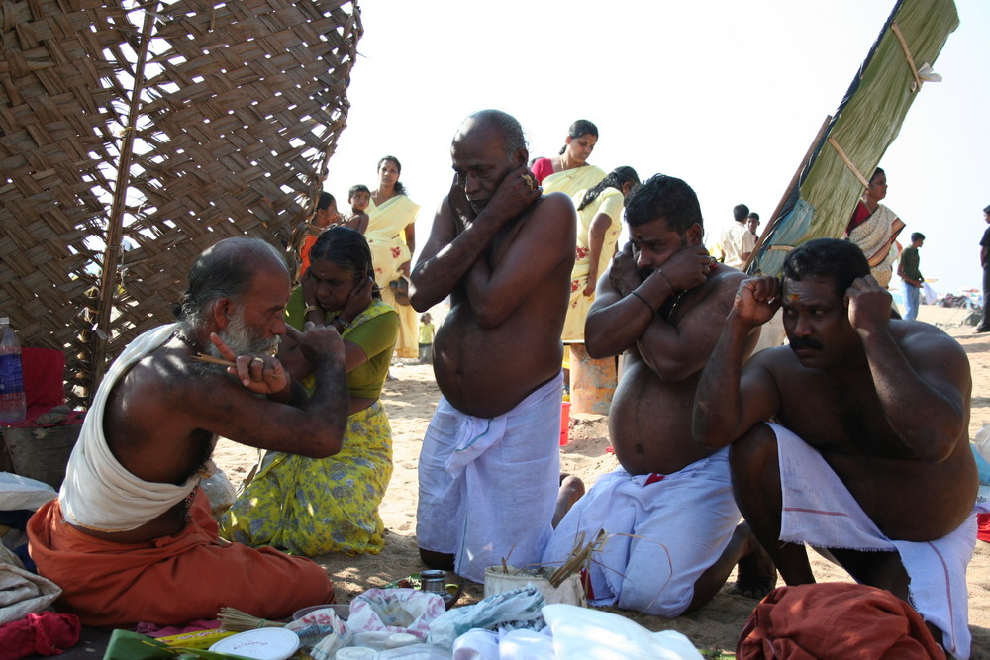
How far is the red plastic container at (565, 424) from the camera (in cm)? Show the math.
Opposite edges: (566, 400), (564, 446)
Physical size ≈ 36.3 cm
Apparent size = sqrt((566 - 564)^2 + (446 - 400)^2) = 46 px
Focal length ≈ 810 px
Distance from the camera = focal length * physical size / apparent size = 810 * 36.3 / 46 = 639.2 cm
